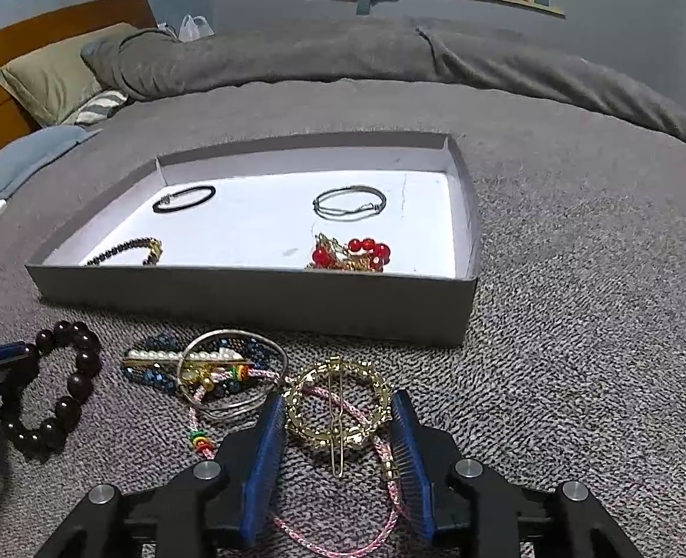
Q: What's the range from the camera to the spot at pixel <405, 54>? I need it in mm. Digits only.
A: 650
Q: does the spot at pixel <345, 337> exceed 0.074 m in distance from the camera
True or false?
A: True
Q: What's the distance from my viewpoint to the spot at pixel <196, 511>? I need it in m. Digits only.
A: 0.058
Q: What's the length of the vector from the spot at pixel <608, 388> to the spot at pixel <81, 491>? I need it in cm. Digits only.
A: 23.9
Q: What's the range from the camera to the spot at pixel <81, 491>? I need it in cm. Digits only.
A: 10.7
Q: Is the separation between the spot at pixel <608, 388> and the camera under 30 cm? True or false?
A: True
